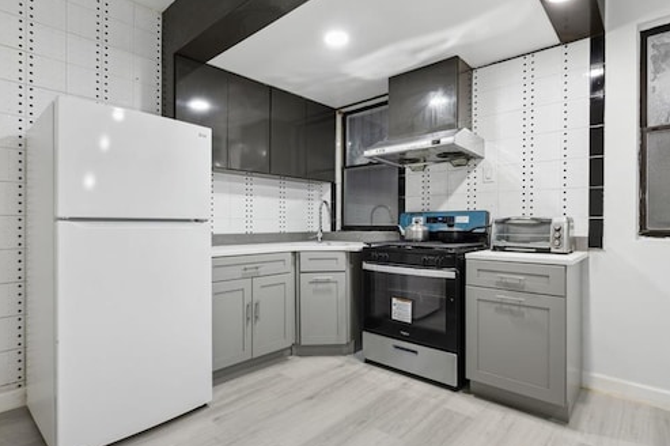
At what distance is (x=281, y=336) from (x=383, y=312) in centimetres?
80

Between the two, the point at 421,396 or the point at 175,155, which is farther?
the point at 421,396

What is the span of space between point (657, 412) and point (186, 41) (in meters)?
3.61

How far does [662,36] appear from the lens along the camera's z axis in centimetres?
228

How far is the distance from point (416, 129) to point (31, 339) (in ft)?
9.35

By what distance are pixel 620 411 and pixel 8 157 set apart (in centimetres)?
377

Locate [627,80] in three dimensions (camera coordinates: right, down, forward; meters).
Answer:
(1.79, -0.87, 2.34)

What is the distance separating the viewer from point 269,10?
2069 mm

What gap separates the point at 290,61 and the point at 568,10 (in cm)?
183

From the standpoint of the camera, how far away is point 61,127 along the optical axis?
160 cm

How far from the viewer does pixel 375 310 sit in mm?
2877

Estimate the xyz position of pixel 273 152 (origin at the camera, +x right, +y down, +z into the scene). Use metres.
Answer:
(-0.56, -0.63, 3.35)

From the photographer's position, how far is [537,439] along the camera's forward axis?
6.29 feet

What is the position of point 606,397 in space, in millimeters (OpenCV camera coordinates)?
(1652, 1059, 2385)

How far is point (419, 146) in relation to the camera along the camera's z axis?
2.75 m

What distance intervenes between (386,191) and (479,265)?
157 centimetres

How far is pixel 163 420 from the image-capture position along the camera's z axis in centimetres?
195

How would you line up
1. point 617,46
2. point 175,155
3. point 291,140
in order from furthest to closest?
point 291,140
point 617,46
point 175,155

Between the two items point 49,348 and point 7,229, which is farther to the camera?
point 7,229

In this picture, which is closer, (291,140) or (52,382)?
(52,382)

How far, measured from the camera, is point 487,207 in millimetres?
2951

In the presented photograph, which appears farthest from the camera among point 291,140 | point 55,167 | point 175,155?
point 291,140

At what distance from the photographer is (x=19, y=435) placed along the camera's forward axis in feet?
6.10
